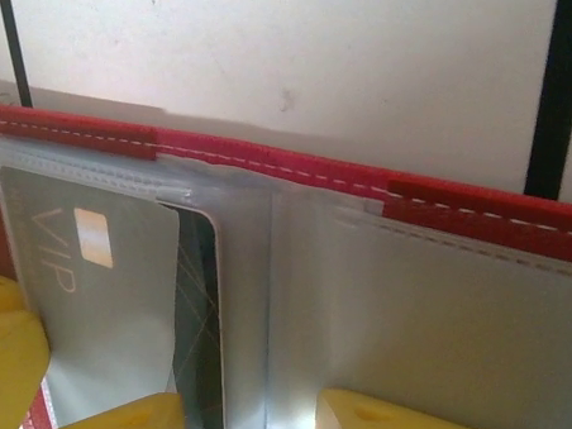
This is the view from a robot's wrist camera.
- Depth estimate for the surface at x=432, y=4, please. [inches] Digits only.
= 2.5
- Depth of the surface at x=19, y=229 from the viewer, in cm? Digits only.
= 10.8
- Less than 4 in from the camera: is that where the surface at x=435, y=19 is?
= yes
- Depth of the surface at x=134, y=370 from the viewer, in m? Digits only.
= 0.105
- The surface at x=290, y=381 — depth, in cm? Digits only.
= 9.1
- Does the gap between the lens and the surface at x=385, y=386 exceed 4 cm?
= yes
